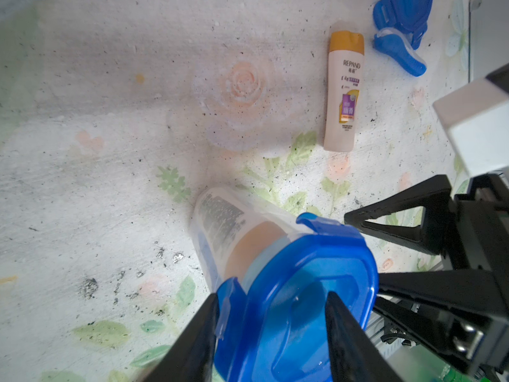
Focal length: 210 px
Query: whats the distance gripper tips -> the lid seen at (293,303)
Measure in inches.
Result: 0.4 in
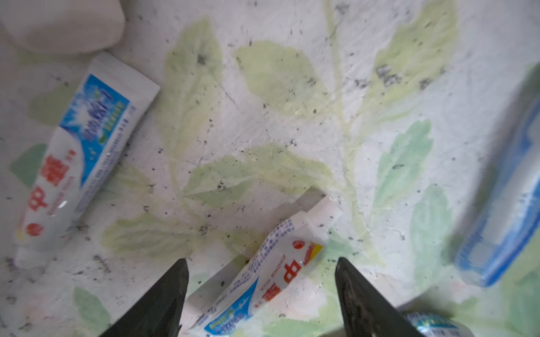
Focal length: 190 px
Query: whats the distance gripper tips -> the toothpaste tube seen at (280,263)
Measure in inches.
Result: 0.4 in
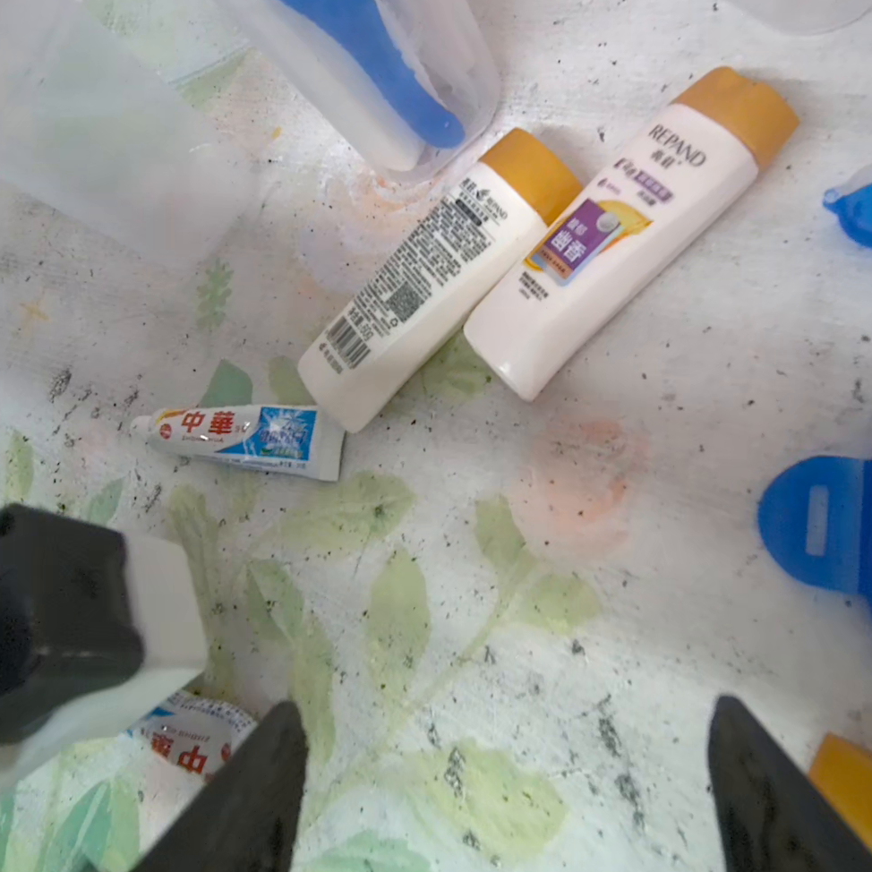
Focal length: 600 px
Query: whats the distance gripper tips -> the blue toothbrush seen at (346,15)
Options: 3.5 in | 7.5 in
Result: 7.5 in
